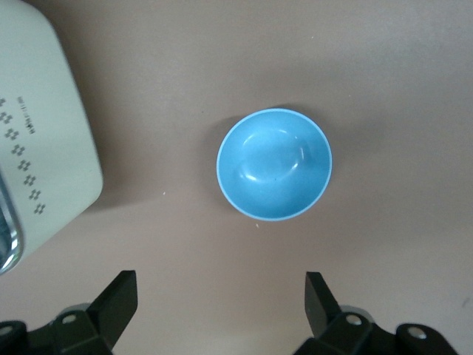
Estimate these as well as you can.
What's the actual width across the blue bowl? Tell me briefly.
Maybe 136 mm.
Tell me the distance between the camera and the blue bowl. Tell me briefly.
I'd estimate 370 mm.
